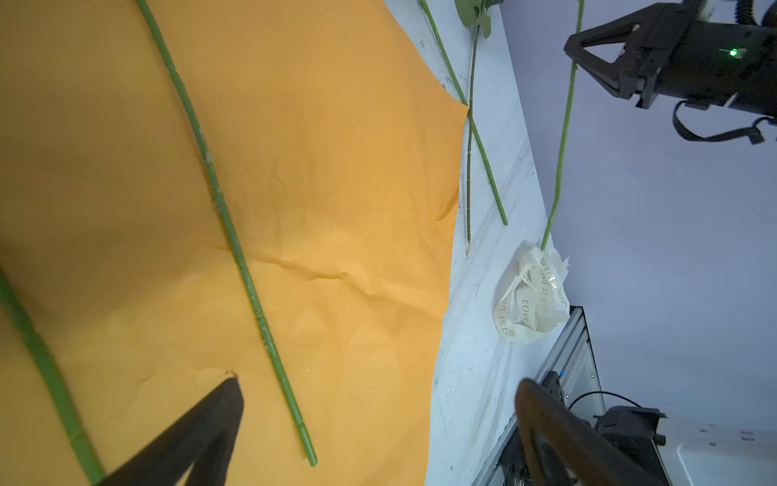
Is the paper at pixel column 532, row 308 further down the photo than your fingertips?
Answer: No.
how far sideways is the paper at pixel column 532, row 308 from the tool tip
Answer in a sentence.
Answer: Relative to the jaws, the side-to-side position of the paper at pixel column 532, row 308 is 23.1 cm right.
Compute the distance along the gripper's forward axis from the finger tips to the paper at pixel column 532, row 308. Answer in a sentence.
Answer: Looking down the gripper's axis, the fingertips are behind the paper at pixel column 532, row 308 by 26.0 cm.
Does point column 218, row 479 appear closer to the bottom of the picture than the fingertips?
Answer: Yes.
